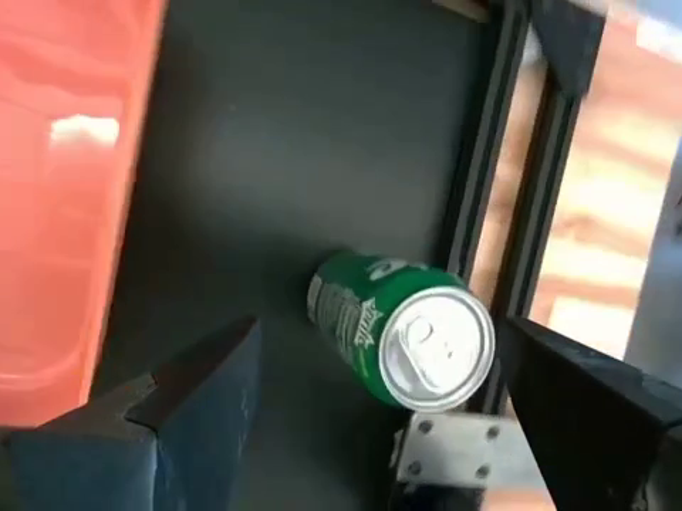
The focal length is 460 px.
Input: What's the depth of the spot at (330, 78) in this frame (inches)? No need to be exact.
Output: 11
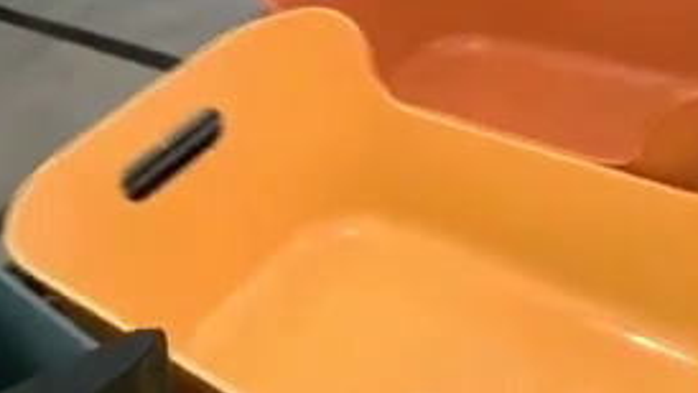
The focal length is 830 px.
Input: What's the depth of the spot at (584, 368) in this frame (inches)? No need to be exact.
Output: 14
